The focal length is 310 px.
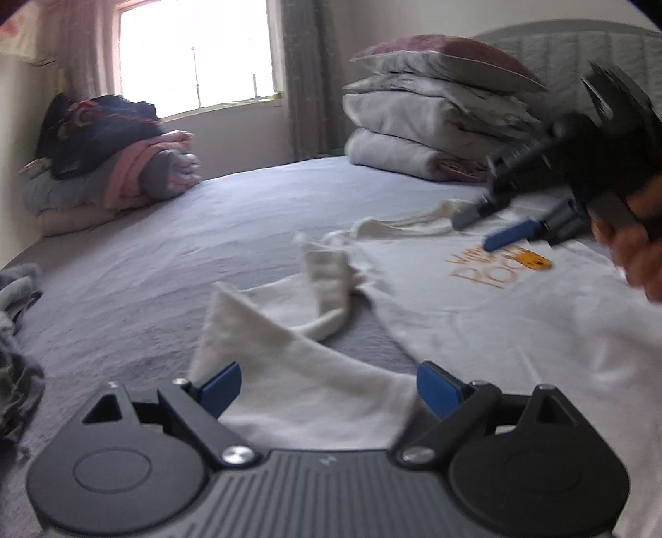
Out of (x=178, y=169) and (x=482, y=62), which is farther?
(x=178, y=169)

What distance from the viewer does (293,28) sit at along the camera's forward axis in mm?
1759

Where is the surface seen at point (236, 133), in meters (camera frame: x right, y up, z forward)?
(-0.729, 1.253, 2.161)

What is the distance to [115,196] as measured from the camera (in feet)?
2.696

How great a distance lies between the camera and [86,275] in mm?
424

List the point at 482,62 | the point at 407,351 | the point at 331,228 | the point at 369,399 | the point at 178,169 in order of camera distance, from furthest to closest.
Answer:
1. the point at 178,169
2. the point at 482,62
3. the point at 331,228
4. the point at 407,351
5. the point at 369,399

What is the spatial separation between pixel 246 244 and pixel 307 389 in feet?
0.975

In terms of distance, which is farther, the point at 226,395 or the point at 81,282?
the point at 81,282

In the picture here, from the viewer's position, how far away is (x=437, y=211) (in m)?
0.461

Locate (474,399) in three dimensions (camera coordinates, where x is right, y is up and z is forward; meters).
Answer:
(0.044, -0.033, 0.082)

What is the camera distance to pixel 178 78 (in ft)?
6.276

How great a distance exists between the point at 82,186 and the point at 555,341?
4.095 ft

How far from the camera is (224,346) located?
207mm

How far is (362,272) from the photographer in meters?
0.303

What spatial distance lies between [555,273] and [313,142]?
231.1cm

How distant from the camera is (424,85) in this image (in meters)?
0.721

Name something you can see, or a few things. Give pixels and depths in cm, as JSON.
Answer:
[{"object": "cream long-sleeved shirt", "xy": [517, 315], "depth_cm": 22.4}]

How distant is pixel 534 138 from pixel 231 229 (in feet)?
1.556
